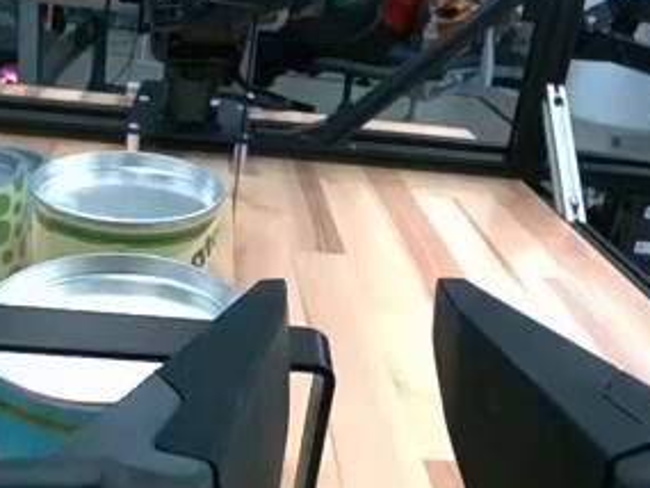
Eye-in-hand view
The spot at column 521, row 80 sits 80.9 centimeters from the camera.
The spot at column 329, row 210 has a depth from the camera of 64.1 centimeters.
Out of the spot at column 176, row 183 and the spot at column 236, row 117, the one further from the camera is the spot at column 236, row 117.
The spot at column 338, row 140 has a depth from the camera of 77.8 centimeters.
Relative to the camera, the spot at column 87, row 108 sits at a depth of 74.0 centimeters.
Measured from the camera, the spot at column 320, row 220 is 61.6 centimeters away.
